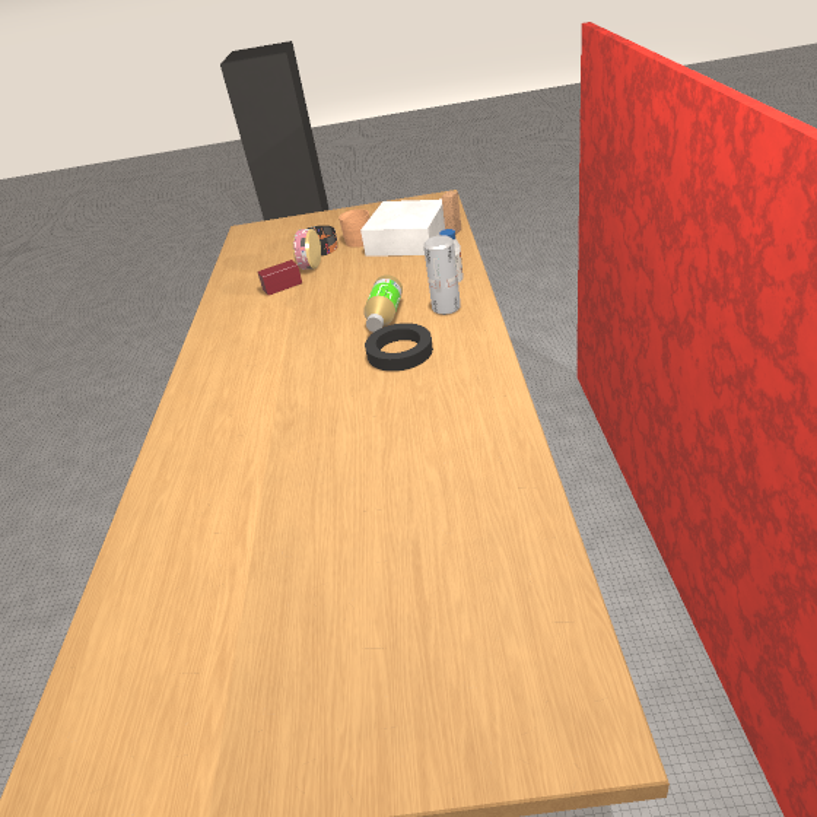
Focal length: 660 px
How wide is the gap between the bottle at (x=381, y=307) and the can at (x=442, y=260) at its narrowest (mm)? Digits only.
59

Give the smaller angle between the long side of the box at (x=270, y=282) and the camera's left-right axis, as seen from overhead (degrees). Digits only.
29

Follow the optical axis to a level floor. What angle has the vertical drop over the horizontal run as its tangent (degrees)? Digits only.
37

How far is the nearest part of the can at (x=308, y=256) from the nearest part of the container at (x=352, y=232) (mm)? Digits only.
69

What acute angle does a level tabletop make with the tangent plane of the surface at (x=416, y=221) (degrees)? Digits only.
1

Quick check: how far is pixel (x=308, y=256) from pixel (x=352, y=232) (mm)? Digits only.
143

